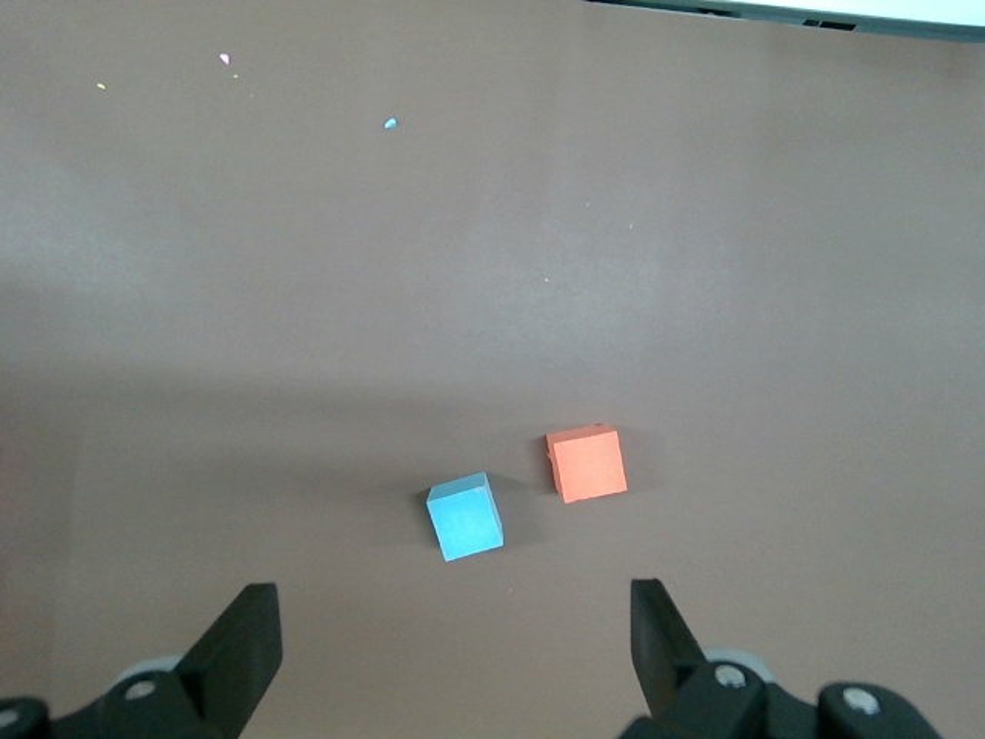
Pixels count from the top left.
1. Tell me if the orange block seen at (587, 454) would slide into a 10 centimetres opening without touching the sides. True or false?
true
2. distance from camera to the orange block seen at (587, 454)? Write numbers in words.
fifty-six centimetres
